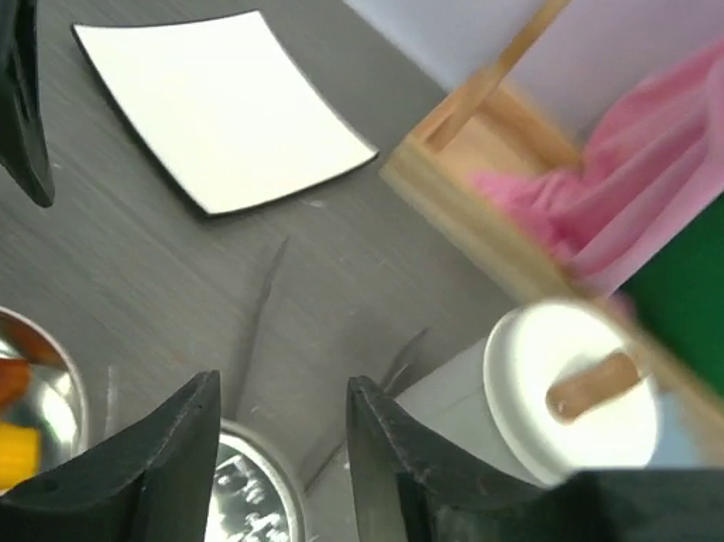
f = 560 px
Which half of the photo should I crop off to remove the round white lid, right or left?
right
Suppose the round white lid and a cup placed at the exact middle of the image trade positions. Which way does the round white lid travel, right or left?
left
